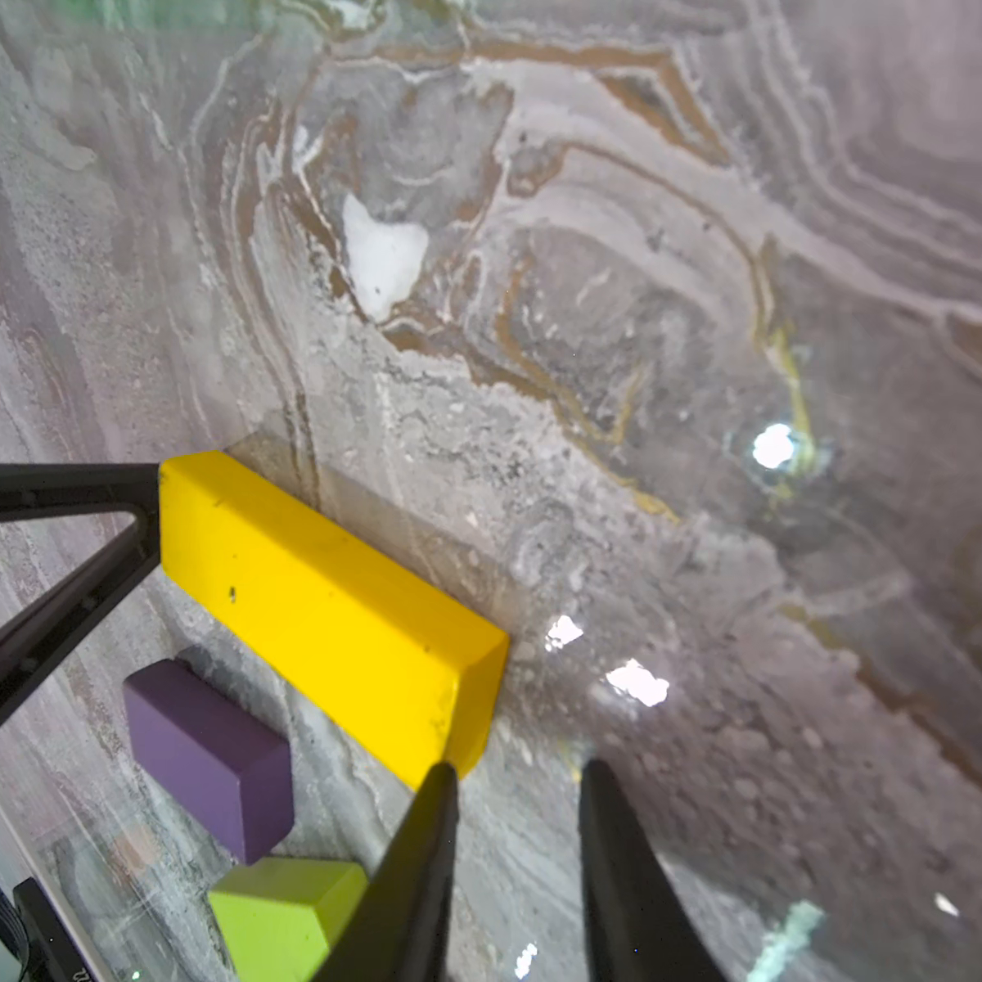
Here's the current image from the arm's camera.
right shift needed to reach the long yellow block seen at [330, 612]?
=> Nope
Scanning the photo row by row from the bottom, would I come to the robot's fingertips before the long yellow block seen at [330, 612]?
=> Yep
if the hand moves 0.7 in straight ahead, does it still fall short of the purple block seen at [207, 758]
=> Yep
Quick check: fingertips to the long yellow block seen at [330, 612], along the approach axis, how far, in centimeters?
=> 1.9
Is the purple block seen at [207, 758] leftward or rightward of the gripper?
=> left
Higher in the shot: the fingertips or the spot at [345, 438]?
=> The spot at [345, 438]
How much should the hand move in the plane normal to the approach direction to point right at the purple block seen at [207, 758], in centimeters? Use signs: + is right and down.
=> -8.1, 3.8
